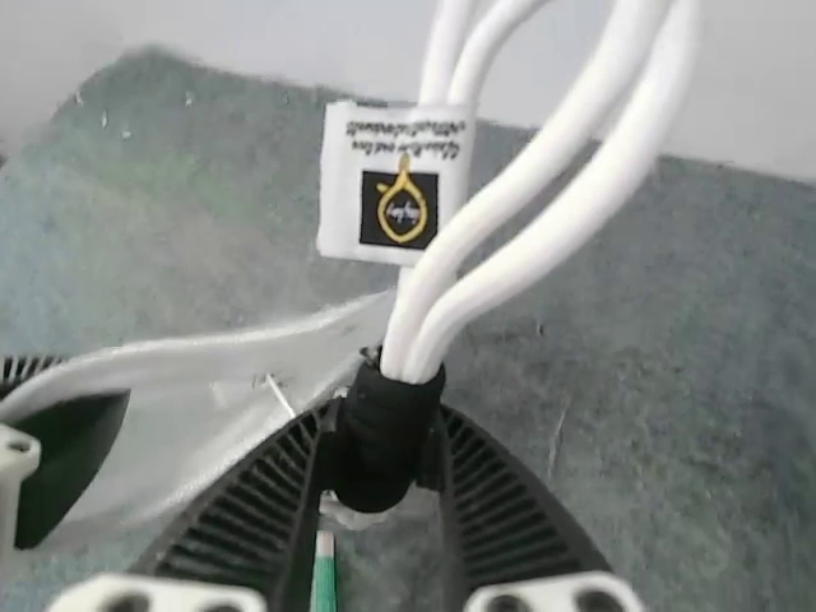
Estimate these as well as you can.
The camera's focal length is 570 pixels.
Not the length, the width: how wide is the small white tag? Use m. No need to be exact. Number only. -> 0.03
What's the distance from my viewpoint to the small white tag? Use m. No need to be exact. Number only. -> 0.11
